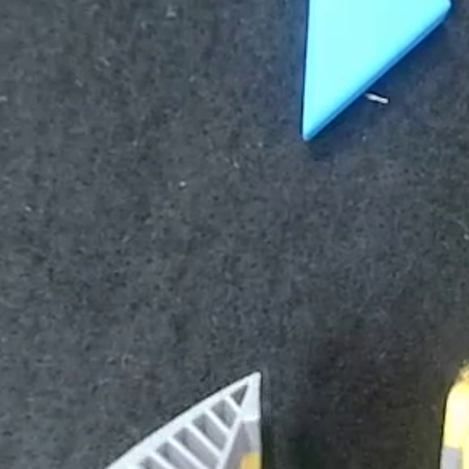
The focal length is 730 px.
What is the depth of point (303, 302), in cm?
13.9
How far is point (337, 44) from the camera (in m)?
0.132
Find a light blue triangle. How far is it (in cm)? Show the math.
Location: (365, 8)
Edge pixels: (307, 22), (434, 29)
Apparent size = √((434 − 307)² + (29 − 22)²) = 127 px
Physical size ≈ 2.3 cm
Depth = focal length × physical size / apparent size = 730 × 2.3 / 127 = 13.2 cm
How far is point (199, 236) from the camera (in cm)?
13.9
